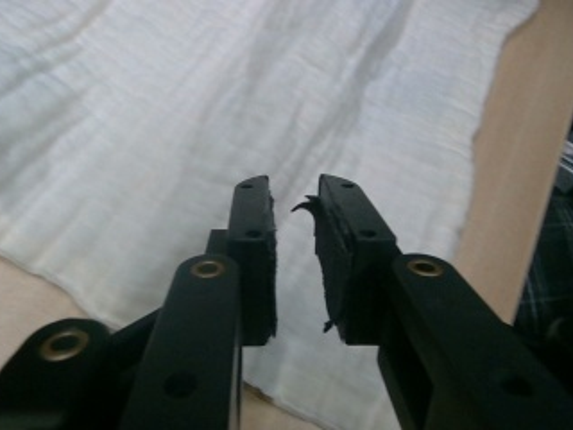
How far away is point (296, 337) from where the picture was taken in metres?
0.14

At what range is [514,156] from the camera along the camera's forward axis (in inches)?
7.75

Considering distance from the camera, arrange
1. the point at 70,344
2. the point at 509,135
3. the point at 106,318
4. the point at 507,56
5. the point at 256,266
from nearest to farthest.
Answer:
the point at 70,344 < the point at 256,266 < the point at 106,318 < the point at 509,135 < the point at 507,56

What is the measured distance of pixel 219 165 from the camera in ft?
0.53

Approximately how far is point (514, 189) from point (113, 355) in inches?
7.45

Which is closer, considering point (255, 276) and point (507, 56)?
point (255, 276)

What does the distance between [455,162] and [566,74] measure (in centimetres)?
10.8

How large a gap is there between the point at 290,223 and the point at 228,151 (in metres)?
0.04

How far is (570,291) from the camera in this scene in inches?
10.79

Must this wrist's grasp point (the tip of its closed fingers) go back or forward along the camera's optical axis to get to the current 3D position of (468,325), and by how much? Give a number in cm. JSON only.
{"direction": "back", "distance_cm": 5.1}

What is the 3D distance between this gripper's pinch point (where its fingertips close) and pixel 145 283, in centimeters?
6.4

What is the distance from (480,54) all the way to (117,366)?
0.790 feet

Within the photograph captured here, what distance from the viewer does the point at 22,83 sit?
159mm

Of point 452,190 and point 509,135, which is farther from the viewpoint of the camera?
point 509,135

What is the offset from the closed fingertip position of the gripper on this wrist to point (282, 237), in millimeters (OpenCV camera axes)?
(-6, 7, 42)

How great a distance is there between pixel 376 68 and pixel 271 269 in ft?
0.51

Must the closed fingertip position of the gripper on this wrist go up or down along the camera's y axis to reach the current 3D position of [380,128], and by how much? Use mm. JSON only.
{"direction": "up", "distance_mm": 43}

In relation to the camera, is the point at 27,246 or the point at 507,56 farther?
the point at 507,56

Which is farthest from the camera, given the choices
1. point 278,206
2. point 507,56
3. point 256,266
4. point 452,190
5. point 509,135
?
point 507,56

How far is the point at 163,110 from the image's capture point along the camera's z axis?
168 millimetres

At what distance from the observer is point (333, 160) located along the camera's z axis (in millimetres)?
174

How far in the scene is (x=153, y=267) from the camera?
14.0cm

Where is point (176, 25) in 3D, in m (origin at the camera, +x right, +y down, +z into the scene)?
(-0.055, -0.093, 0.189)

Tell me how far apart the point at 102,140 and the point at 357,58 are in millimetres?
132

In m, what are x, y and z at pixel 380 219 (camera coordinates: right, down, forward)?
(0.021, 0.001, 0.088)

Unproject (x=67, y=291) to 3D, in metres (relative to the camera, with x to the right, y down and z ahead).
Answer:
(-0.076, 0.026, 0.131)

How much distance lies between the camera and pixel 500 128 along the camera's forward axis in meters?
0.20
